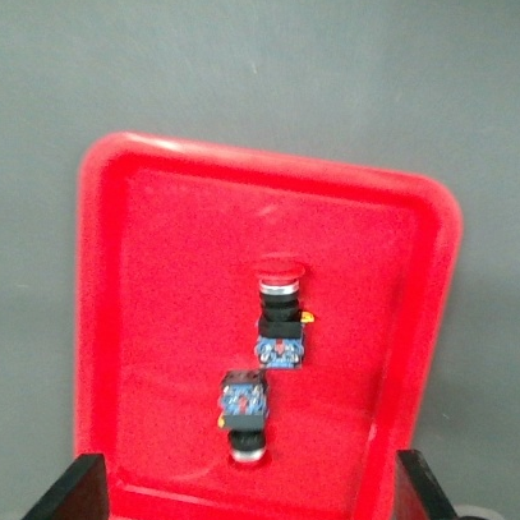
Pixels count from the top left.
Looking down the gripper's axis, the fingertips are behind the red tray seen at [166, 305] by 22.6 centimetres.
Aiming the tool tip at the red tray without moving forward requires 8.1 centimetres left and 3.5 centimetres up.
